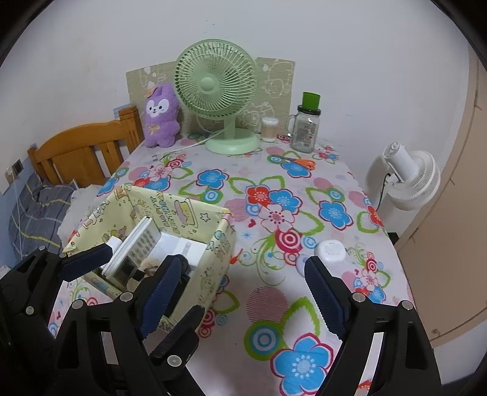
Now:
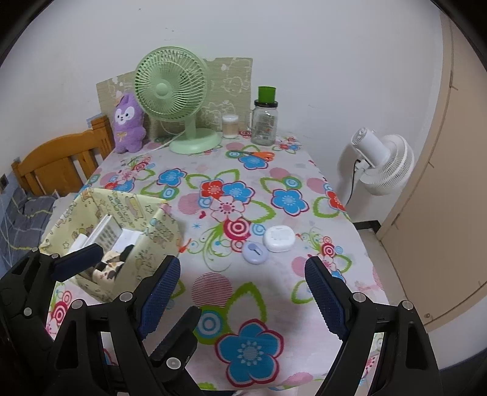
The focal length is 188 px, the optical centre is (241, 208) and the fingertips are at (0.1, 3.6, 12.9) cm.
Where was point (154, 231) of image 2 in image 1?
[218, 245]
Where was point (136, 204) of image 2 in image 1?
[188, 210]
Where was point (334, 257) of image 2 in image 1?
[376, 273]
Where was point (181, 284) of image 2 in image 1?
[234, 298]
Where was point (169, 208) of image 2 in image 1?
[231, 218]
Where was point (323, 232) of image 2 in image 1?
[367, 248]
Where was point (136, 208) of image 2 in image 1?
[188, 214]
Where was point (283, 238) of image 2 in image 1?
[336, 252]
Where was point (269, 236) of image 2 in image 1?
[323, 250]
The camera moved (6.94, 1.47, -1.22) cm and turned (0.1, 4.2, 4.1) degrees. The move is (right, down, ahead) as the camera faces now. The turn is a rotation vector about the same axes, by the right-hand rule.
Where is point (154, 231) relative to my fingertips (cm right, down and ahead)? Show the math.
Match in image 1: (218, 245)
Lens distortion: too large to triangulate
Estimated depth ≈ 20.8 cm
Right of the camera ≈ -10.6 cm
Down from the camera ≈ 2.8 cm
Offset = (right, down, depth) − fingertips = (-10.6, 2.8, 20.8) − (0.1, 3.6, 12.9) = (-10.7, -0.8, 7.9) cm
Between the fingers? no
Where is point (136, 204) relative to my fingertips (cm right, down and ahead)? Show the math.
Match in image 1: (188, 210)
Lens distortion: too large to triangulate
Estimated depth ≈ 24.9 cm
Right of the camera ≈ -15.7 cm
Down from the camera ≈ -0.6 cm
Offset = (right, down, depth) − fingertips = (-15.7, -0.6, 24.9) − (0.1, 3.6, 12.9) = (-15.8, -4.2, 12.0) cm
Between the fingers? no
